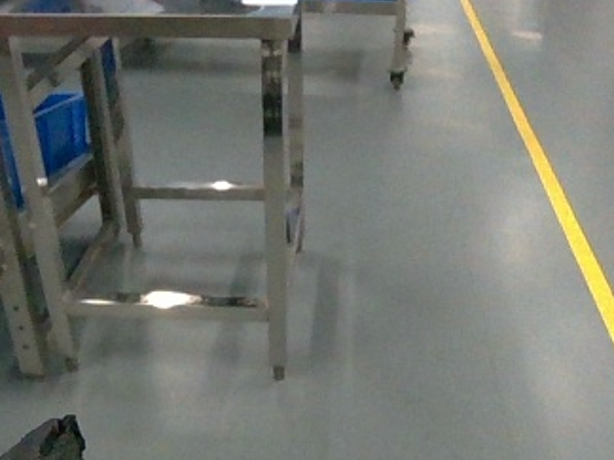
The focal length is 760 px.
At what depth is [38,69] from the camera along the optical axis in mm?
1511

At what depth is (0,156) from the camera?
141.7cm

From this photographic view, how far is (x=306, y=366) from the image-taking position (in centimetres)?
169.4

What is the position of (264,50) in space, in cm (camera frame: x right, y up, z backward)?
(-7.3, 30.5, -131.4)

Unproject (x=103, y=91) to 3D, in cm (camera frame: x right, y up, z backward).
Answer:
(-51.7, 34.9, -195.1)

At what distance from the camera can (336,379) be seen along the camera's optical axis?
165.2 cm

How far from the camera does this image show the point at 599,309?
1.91 meters

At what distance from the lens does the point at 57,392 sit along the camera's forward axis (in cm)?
161.0

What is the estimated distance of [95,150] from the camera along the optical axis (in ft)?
6.78

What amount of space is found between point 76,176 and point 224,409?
77.9cm

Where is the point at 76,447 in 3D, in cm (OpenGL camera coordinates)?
(-3.0, -2.9, -9.8)

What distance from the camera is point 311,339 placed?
5.860 feet

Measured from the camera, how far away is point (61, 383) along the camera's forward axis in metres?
1.64

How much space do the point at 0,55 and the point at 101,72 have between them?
0.61m
